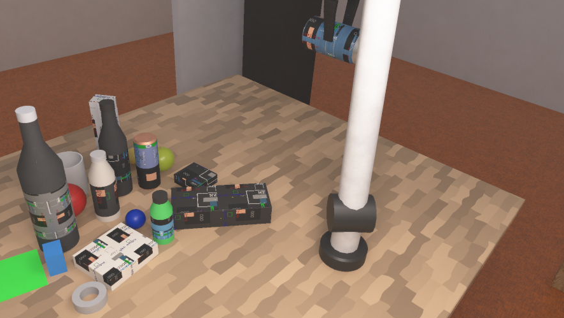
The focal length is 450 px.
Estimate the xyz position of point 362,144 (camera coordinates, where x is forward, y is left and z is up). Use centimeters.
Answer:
(80.0, -14.3, 2.5)

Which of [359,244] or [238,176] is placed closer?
[359,244]

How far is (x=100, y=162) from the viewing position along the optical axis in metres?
0.91

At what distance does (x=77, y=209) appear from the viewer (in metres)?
0.96

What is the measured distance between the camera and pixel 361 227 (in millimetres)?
863

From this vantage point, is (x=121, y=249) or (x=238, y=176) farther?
(x=238, y=176)

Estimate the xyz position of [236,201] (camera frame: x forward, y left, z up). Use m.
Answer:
(1.000, 0.101, -0.095)

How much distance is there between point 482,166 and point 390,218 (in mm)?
1911

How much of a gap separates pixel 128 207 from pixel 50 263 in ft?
0.74

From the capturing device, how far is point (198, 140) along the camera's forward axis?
50.86 inches

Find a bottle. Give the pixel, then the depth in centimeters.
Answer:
(44, 185), 80.7 centimeters

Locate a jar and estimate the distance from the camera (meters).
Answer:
(339,44), 1.035 meters

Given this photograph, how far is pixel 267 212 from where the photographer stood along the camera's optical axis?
1.00 metres

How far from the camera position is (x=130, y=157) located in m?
1.15

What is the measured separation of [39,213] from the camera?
83.6 centimetres

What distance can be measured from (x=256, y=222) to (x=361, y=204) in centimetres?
26.6

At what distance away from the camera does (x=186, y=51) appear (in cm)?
208.1

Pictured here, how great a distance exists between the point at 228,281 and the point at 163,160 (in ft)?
1.28

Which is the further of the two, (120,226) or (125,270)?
(120,226)
